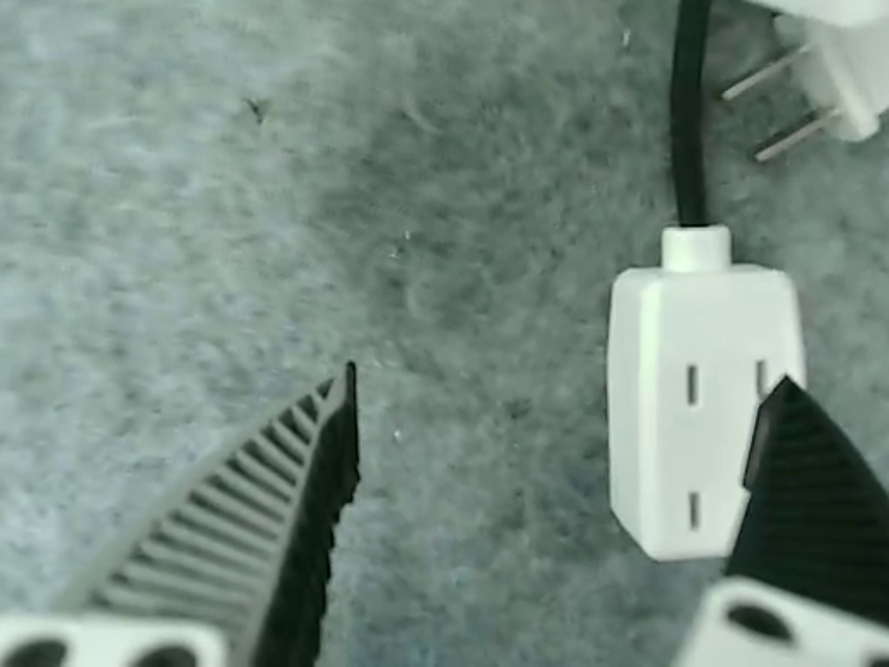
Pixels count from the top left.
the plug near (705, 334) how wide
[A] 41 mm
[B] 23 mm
B
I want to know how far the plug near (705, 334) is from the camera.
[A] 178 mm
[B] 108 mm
B
